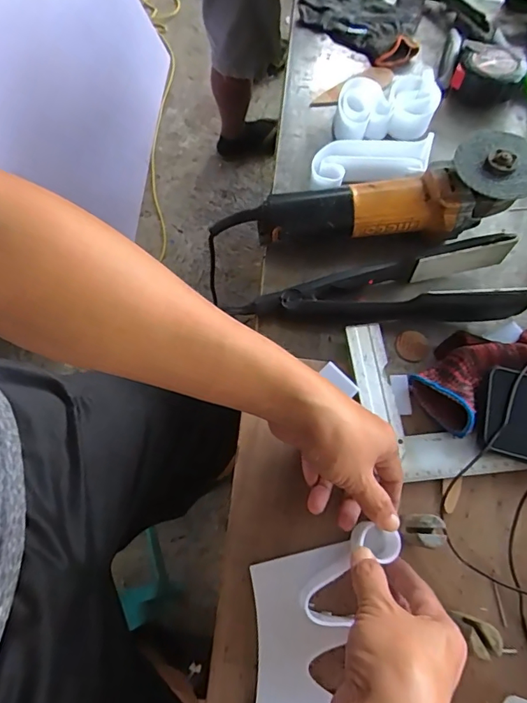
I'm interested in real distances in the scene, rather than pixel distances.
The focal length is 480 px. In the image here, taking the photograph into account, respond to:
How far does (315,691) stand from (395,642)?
13.9cm

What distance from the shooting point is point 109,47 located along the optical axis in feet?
4.13

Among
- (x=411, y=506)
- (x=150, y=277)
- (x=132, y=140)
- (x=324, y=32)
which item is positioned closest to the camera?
(x=150, y=277)

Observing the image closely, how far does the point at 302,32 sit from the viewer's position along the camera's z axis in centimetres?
66.1

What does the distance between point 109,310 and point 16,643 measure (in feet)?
0.87

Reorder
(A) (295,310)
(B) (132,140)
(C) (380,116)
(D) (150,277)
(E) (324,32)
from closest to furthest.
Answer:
(D) (150,277) → (A) (295,310) → (C) (380,116) → (E) (324,32) → (B) (132,140)

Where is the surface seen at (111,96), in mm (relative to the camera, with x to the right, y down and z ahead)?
(-433, -724, 1297)

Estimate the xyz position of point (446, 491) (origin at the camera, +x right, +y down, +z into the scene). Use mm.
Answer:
(160, 122, 433)

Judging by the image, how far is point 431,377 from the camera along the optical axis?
460 millimetres

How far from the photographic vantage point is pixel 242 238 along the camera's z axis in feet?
4.55

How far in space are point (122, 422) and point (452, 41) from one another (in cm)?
66.5

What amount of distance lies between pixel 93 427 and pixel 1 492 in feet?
0.34

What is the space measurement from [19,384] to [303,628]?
0.33 meters

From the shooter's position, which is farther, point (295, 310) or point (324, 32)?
point (324, 32)

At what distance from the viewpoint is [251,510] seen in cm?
42.0

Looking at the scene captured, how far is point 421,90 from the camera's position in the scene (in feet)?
1.90

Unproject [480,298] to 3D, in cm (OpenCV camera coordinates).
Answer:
(20.8, -5.2, 46.4)

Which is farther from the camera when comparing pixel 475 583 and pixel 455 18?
pixel 455 18

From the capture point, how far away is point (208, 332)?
0.30 m

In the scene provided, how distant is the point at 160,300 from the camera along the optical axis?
11.21 inches

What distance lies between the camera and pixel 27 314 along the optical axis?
0.27m

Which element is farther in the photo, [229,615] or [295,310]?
[295,310]

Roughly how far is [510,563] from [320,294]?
29.2cm
